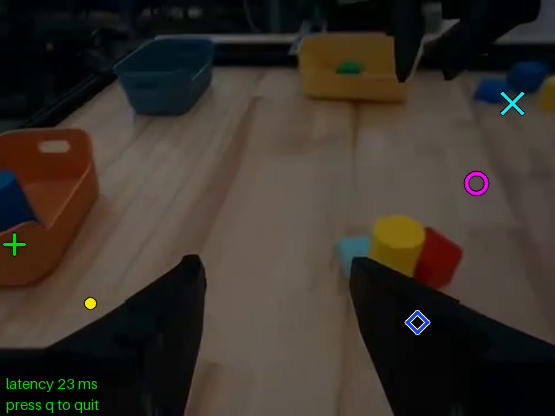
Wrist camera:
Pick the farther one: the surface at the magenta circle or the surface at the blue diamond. the surface at the magenta circle
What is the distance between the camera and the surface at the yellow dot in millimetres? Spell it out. two hundred fifty-five millimetres
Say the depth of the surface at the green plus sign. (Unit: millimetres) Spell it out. two hundred forty millimetres
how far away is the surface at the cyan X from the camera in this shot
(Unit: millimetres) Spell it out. four hundred eighty-two millimetres
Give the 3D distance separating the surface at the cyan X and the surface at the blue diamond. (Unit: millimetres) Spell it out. five hundred six millimetres
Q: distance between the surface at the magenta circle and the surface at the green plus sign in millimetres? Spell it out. three hundred eighty-one millimetres
